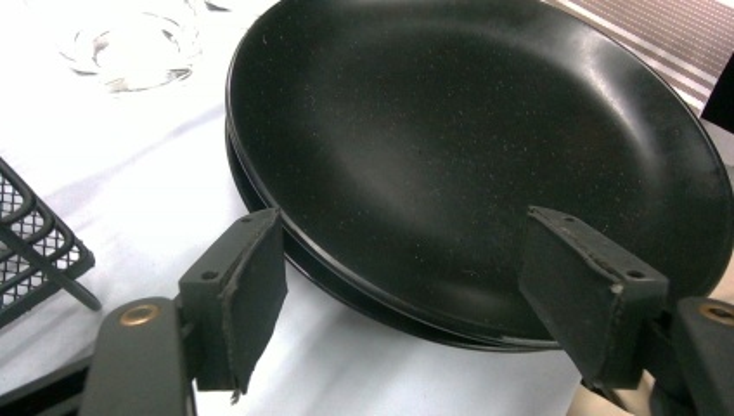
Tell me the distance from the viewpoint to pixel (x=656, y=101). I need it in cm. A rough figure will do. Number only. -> 19
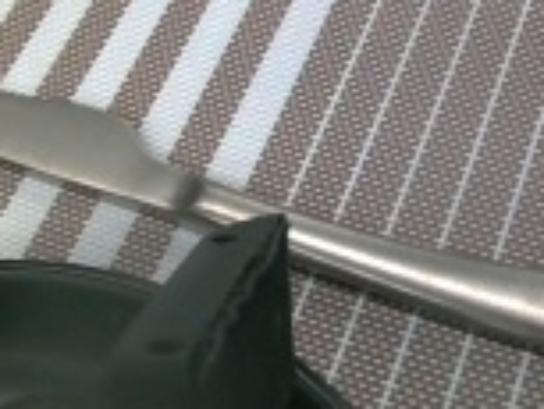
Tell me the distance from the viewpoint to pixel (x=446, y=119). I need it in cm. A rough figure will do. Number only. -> 18
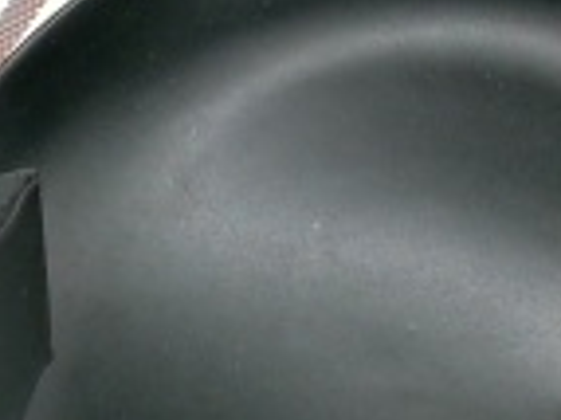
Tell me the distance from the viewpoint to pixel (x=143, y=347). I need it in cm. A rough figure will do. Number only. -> 17
